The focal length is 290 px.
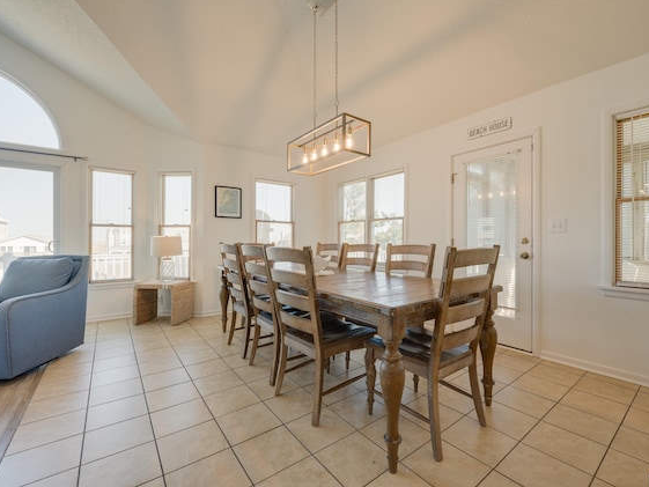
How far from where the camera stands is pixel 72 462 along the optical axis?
149cm

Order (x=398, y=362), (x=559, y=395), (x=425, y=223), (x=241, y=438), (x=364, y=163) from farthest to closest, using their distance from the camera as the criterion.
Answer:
(x=364, y=163) > (x=425, y=223) > (x=559, y=395) > (x=241, y=438) > (x=398, y=362)

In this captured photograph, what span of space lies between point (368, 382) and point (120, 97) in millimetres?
4409

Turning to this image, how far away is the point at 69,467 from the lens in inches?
57.0

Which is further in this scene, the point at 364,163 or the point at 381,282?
the point at 364,163

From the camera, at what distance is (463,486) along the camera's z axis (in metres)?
1.26

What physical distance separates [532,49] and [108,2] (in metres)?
3.49

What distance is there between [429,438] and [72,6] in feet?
13.7

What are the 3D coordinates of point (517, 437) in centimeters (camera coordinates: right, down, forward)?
(107, 107, 155)

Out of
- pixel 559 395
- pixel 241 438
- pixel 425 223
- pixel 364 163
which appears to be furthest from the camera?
pixel 364 163

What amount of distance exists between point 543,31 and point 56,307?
4.68m

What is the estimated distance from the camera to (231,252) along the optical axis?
2.70 metres

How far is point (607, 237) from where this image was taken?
224cm

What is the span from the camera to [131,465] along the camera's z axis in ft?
4.77

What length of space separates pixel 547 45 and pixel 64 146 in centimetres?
532

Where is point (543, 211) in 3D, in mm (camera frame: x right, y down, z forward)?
(2027, -299, 2589)

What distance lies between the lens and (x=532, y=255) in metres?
2.66

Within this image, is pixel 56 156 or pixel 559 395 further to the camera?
pixel 56 156

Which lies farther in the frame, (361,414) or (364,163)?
(364,163)

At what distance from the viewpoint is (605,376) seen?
87.7 inches

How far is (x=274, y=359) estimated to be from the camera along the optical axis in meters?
2.20

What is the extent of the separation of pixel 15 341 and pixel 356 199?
160 inches

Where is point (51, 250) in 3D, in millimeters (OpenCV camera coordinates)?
(-3452, 88, 3868)
